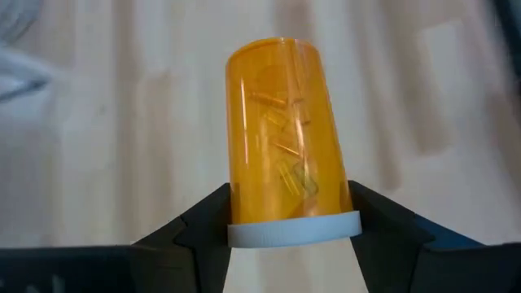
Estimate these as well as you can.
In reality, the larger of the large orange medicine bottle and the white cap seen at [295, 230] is the large orange medicine bottle.
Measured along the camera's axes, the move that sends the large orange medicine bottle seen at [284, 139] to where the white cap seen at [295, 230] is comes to 0.2 centimetres right, 2.5 centimetres down and 1.1 centimetres back.
